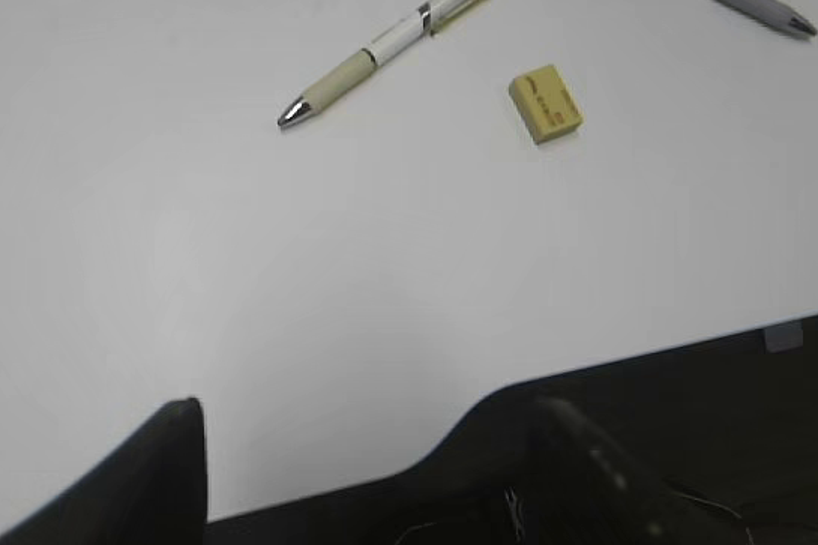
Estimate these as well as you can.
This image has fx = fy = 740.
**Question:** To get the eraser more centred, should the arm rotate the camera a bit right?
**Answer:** Yes

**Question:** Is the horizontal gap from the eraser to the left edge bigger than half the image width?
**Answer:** Yes

